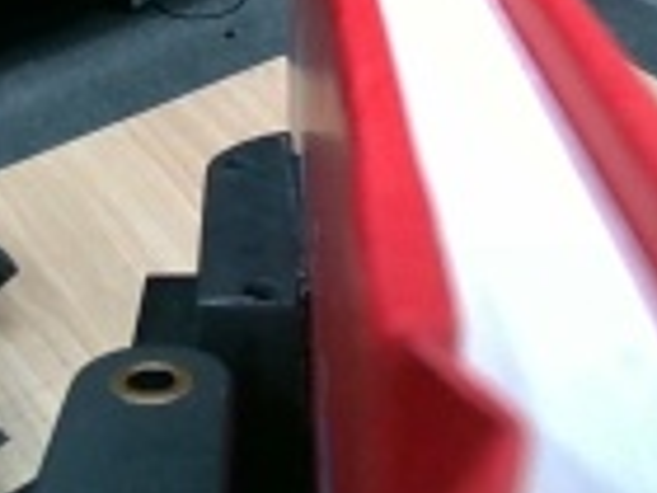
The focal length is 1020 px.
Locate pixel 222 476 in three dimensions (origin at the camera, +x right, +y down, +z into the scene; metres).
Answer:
(-0.007, 0.015, 0.070)

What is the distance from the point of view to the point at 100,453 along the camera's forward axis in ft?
0.23

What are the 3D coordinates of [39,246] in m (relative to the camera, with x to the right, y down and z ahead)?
(-0.136, 0.000, 0.473)

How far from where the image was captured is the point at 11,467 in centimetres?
38.2

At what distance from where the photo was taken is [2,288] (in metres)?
0.45

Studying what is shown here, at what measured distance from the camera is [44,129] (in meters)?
1.55

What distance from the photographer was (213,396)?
7.8 cm

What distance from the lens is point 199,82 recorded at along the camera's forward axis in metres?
1.65

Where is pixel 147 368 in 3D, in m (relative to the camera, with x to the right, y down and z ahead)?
(-0.014, 0.010, 0.081)

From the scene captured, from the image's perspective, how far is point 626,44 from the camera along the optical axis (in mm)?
1691

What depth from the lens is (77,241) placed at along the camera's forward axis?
0.47 meters

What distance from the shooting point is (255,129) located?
0.53 metres
